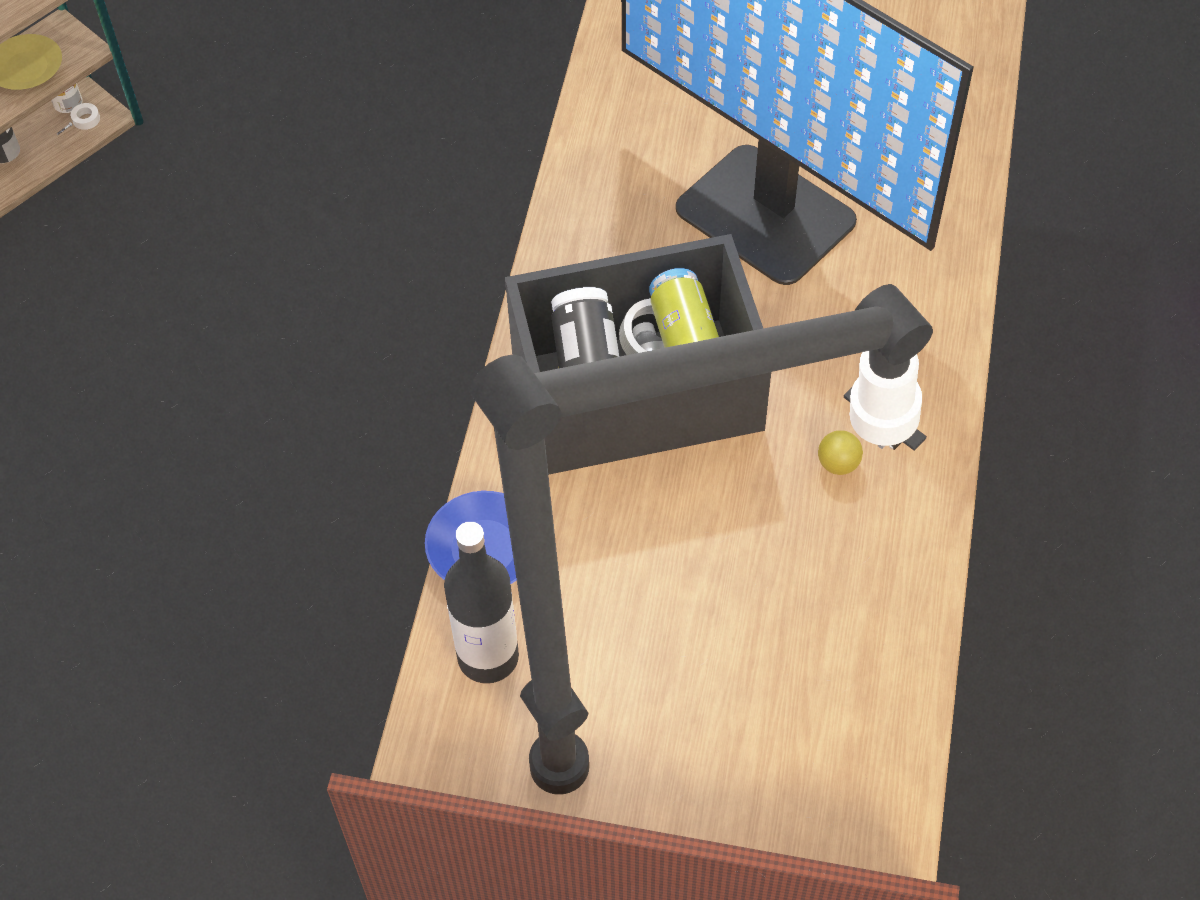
Prompt: Report the point-to-point distance between the monitor at (810, 114) and the ball at (840, 452). Reply in plain English.
Response: Measured point to point, the monitor at (810, 114) and the ball at (840, 452) are 0.44 metres apart.

Prompt: Please estimate how far the bottle at (481, 610) lies from the jar at (583, 327). Reply in plain English.
Response: A string stretched from the bottle at (481, 610) to the jar at (583, 327) would measure 0.40 metres.

Prompt: How far does the spot at (1151, 214) lie from the point of view of this shot? Reply in plain English.
Response: The scene depth at the spot at (1151, 214) is 3.75 metres.

Prompt: depth check: the jar at (583, 327) vs the spot at (98, 706), which is farther
Reply in plain English.
Response: In this photo, of the jar at (583, 327) and the spot at (98, 706), the more distant one is the spot at (98, 706).

Prompt: How far is the monitor at (810, 114) from where the picture was taken? Reply in plain English.
Response: The scene depth at the monitor at (810, 114) is 2.41 metres.

Prompt: I wonder if the ball at (840, 452) is further away from the camera than the spot at (832, 349).
Response: yes

Prompt: How much is the distance from the spot at (98, 706) to the spot at (629, 840)? Reply in plain English.
Response: Measured point to point, the spot at (98, 706) and the spot at (629, 840) are 1.50 metres apart.

